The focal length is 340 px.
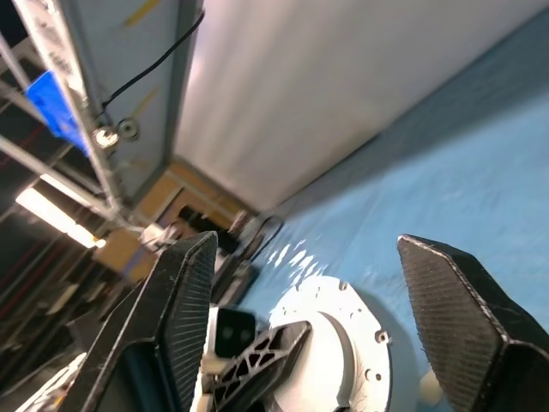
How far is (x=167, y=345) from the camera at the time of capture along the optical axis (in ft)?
0.202

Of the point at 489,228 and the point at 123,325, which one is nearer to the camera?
the point at 123,325

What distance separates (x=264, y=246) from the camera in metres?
0.973

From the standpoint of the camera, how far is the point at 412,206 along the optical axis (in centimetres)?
42.9

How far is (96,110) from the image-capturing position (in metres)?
0.504

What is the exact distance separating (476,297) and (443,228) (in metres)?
0.308

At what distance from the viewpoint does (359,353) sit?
14.6cm

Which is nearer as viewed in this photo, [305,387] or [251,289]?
[305,387]

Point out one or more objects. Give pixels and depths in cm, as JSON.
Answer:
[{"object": "housing", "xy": [352, 344], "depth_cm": 15.0}]

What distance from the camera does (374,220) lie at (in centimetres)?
49.5

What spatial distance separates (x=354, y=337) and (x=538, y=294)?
0.141m

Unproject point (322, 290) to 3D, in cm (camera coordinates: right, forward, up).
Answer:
(2.8, 17.4, -4.3)

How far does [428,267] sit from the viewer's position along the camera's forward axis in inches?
3.33

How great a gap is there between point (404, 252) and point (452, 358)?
34 millimetres

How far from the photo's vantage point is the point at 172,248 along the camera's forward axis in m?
0.082

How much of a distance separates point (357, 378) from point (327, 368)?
1.4 cm

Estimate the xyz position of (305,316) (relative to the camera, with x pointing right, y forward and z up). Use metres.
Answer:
(0.019, 0.171, -0.055)

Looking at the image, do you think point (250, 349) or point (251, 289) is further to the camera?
point (251, 289)
